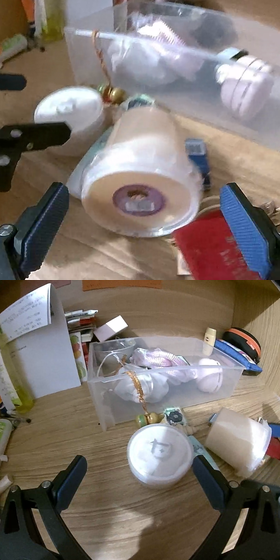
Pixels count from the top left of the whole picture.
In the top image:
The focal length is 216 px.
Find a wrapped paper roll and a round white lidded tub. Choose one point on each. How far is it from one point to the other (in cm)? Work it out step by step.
Wrapped paper roll: at (143, 169), depth: about 9.5 cm
Round white lidded tub: at (70, 109), depth: about 17.7 cm
Gap across the image: about 7.2 cm
Depth gap = 17.7 - 9.5 = 8.2 cm
Straight-line distance = sqrt(gap across the image^2 + depth gap^2) = sqrt(7.2^2 + 8.2^2) = 10.9 cm
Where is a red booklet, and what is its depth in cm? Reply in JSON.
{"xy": [216, 264], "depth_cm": 9.5}
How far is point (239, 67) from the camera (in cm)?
14.9
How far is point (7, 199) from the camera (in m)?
0.148
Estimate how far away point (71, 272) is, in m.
0.112
